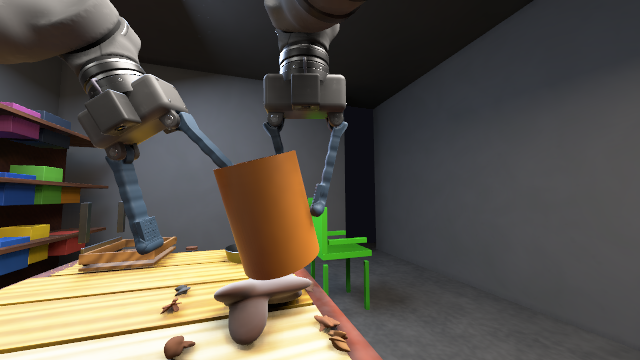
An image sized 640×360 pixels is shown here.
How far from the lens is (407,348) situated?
1.493m

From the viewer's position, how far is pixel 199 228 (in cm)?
300.2

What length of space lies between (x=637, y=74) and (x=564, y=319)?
1.789m

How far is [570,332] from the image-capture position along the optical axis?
5.441ft

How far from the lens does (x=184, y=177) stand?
9.808 ft

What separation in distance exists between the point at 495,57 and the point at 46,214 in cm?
465.4

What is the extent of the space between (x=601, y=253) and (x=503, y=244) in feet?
2.133

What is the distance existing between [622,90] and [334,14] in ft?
7.999

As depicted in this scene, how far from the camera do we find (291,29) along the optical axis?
10.82 inches

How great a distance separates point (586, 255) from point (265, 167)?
2531 millimetres

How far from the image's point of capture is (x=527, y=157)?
6.727 feet

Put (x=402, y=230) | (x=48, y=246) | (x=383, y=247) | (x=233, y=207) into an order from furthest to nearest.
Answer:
(x=383, y=247) > (x=402, y=230) > (x=48, y=246) > (x=233, y=207)

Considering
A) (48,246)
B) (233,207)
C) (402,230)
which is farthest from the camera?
(402,230)

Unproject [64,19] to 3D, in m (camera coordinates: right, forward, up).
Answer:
(-0.251, 0.228, 0.158)

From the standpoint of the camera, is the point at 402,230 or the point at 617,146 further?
the point at 402,230

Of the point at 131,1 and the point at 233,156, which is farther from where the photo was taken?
the point at 233,156

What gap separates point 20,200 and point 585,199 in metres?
4.066

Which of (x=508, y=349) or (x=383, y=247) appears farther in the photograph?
(x=383, y=247)

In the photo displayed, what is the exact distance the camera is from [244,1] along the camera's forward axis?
2022 millimetres

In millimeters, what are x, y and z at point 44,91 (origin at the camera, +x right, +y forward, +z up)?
(-2914, 2452, 936)

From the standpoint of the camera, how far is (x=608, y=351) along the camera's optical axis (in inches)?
57.26

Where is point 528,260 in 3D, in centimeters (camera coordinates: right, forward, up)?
(182.5, 203.0, -70.5)

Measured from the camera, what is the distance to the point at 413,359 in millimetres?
1392
